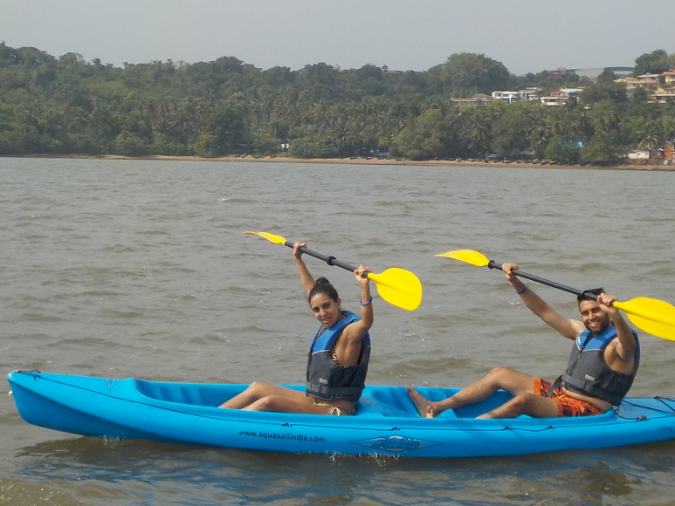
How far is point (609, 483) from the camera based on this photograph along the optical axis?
5.15 metres

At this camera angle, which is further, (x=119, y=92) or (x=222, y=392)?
(x=119, y=92)

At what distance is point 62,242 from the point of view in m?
14.7

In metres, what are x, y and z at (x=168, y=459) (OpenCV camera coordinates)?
(-0.95, 1.16, 5.26)

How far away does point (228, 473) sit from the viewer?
5.10m

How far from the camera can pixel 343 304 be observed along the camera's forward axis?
33.0 ft

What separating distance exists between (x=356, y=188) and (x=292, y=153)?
37.1m

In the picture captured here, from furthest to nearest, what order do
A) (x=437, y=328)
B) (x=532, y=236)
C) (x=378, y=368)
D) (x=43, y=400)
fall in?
(x=532, y=236), (x=437, y=328), (x=378, y=368), (x=43, y=400)

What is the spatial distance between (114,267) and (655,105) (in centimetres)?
6800

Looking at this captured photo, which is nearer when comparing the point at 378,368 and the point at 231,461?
the point at 231,461

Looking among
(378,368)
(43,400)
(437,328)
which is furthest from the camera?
(437,328)

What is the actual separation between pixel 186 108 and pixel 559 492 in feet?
223

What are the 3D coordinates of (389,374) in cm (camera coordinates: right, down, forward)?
(42, 98, 746)

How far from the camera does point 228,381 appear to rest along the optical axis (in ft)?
23.2

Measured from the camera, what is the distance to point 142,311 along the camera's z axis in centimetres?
948

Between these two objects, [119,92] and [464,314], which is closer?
[464,314]

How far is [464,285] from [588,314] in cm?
632

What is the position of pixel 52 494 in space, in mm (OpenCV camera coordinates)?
(-1437, 1220, 4744)

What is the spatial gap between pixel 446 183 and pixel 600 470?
35344 millimetres

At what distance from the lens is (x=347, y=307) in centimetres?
997

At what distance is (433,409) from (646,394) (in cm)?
228

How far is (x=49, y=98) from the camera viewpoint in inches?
2995

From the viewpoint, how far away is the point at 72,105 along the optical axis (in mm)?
69607
